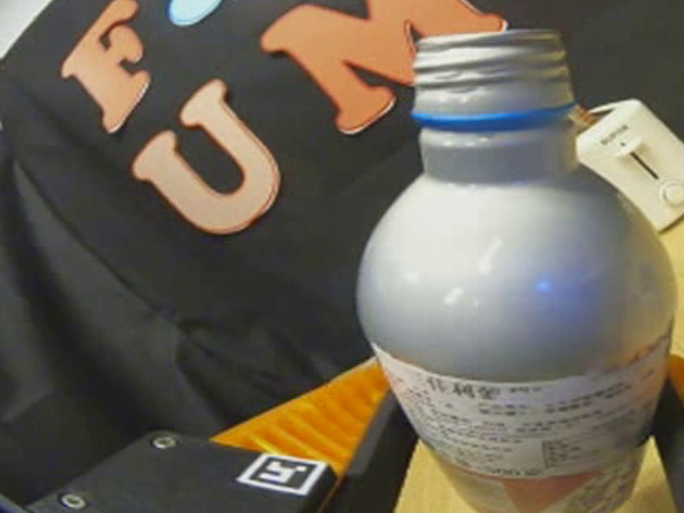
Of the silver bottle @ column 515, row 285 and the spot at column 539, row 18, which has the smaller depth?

the silver bottle @ column 515, row 285

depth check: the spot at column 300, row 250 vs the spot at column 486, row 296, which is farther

the spot at column 300, row 250

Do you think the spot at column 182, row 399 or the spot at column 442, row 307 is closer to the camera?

the spot at column 442, row 307

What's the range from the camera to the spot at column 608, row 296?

75 mm

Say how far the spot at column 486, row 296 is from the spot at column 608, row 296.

20 mm

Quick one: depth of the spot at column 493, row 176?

80 mm

